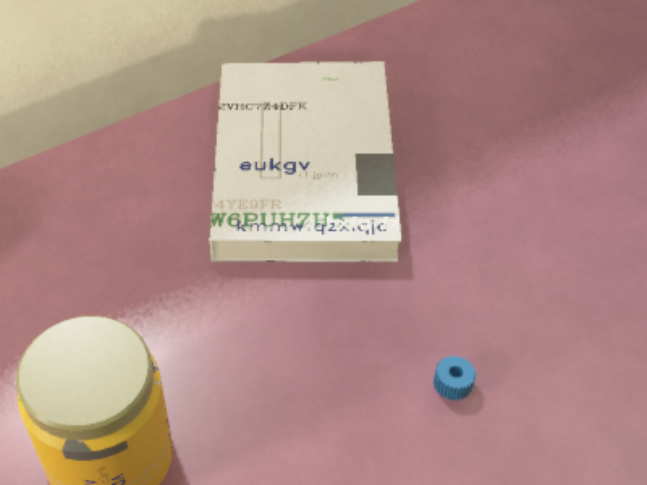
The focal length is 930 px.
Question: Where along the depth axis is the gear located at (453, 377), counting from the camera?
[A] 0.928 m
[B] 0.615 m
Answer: B

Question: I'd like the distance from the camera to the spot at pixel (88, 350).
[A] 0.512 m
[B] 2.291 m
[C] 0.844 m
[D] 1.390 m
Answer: A

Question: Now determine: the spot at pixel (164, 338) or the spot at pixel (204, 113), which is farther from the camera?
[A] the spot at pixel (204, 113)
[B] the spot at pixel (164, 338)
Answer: A

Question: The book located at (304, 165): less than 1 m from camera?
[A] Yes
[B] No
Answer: A

